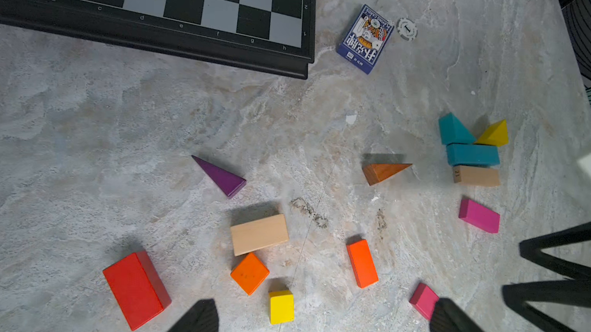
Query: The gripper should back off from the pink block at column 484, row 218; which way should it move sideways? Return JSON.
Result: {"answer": "left"}
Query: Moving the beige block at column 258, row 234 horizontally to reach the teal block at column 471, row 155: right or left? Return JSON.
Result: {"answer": "right"}
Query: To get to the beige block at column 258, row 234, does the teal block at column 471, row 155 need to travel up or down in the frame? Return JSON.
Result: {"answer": "down"}
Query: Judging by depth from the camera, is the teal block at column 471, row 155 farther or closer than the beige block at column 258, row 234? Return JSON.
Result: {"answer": "farther"}
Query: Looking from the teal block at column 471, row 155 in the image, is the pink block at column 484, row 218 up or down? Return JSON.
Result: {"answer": "down"}
